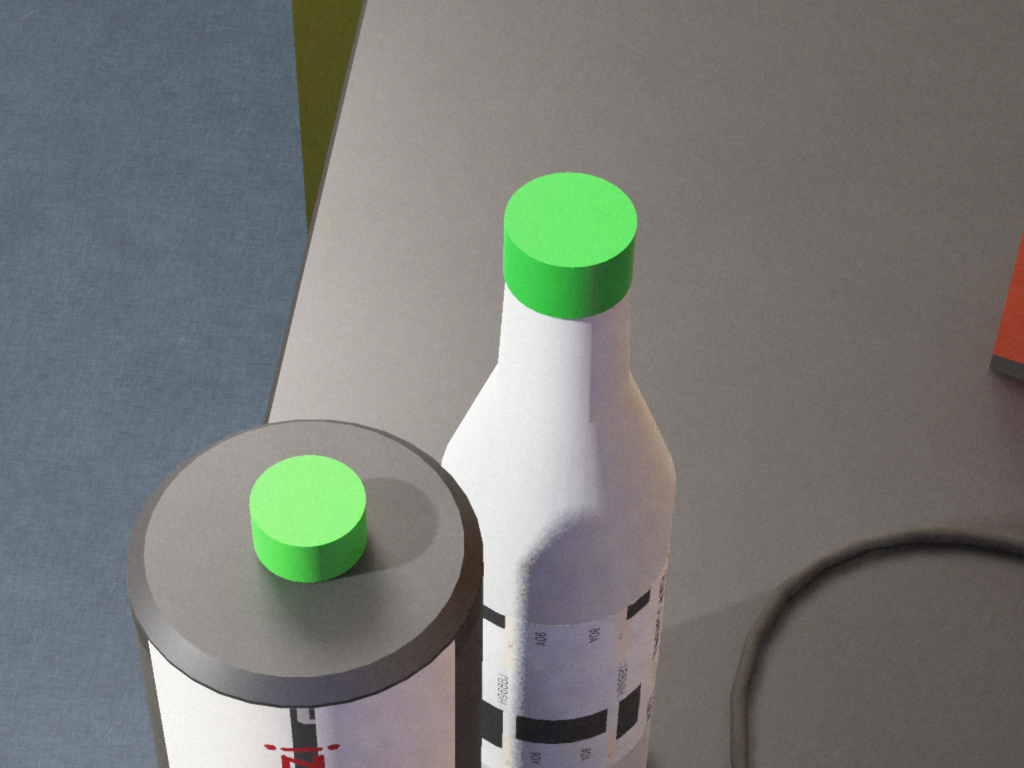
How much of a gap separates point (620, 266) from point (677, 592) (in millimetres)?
240

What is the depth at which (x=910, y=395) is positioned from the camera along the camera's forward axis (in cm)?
82.2

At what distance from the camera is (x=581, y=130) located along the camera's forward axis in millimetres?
905

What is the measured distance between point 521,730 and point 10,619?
1.16 metres

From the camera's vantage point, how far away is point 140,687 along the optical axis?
5.648 ft

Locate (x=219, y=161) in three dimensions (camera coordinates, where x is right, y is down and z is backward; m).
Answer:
(-0.248, -0.189, -2.070)

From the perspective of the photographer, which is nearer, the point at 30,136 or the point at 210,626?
the point at 210,626

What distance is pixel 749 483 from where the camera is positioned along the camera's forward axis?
0.80m

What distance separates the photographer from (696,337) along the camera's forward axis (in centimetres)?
83.8

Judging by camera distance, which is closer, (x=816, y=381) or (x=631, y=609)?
(x=631, y=609)

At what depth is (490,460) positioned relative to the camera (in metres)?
0.59

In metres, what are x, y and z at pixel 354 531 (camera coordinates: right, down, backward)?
(-0.032, 0.030, -0.492)

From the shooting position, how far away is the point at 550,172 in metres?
0.89

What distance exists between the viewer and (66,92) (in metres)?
2.12

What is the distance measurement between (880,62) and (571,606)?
38.7 centimetres

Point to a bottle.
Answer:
(567, 492)

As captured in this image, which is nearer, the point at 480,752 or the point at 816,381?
the point at 480,752

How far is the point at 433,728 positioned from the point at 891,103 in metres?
0.47
